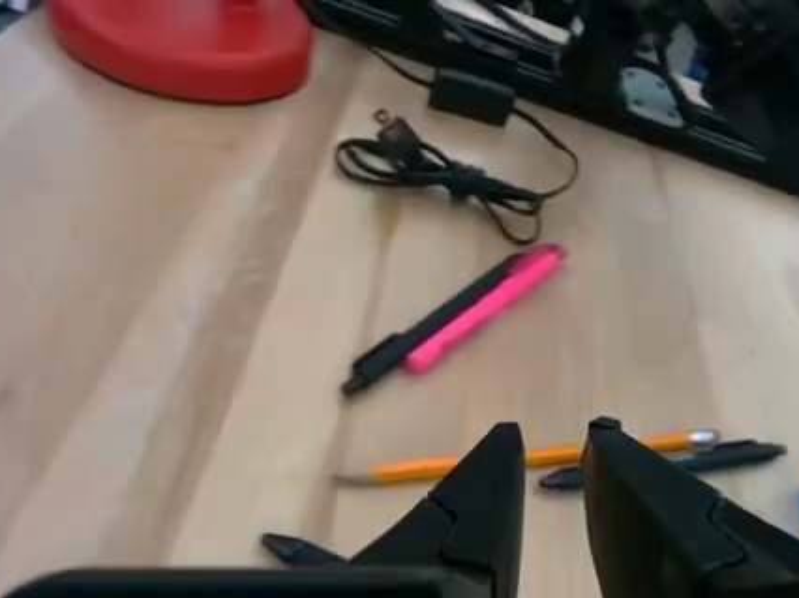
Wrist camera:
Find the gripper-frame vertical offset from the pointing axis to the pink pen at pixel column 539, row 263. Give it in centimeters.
down 2.2
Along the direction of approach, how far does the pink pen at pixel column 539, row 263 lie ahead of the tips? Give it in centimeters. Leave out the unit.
23.6
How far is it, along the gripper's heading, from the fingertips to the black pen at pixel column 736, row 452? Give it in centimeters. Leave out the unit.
16.3
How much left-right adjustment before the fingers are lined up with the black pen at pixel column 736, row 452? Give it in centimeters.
right 11.0
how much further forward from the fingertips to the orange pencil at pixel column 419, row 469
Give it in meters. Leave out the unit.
0.109
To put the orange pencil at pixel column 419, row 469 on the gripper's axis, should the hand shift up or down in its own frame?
down
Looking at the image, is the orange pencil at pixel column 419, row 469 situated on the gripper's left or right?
left
